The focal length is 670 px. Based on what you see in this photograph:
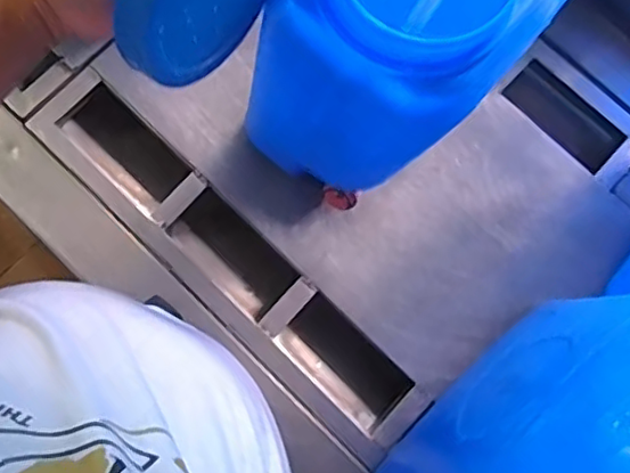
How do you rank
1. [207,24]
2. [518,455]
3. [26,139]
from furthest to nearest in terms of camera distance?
[26,139], [518,455], [207,24]

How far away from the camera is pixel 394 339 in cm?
81.1

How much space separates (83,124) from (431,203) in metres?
0.443

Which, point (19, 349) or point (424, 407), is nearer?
point (19, 349)

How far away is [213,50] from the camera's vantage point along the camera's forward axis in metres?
0.411

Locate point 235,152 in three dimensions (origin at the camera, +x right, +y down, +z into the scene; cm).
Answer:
(-9.9, -10.4, 79.9)

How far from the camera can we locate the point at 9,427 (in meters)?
0.300

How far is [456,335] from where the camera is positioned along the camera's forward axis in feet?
2.689

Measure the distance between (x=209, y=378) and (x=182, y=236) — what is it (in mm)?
481

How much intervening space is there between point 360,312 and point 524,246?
0.216 metres

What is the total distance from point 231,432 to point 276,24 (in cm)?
28.6

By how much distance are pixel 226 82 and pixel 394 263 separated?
30.2 cm

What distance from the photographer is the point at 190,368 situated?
40.0cm

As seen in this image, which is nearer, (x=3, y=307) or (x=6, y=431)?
(x=6, y=431)

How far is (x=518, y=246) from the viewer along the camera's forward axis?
33.30 inches

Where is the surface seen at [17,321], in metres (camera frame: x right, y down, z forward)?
(-0.174, 0.050, 0.375)

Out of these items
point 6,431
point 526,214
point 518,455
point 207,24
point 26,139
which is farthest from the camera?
point 526,214

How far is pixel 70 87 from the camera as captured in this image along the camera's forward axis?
78.1 centimetres

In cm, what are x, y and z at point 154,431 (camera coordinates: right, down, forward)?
(-7.8, 9.2, 32.0)

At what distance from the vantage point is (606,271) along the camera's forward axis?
0.863 meters

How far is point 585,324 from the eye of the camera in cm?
63.0

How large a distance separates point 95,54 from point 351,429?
54.3 cm
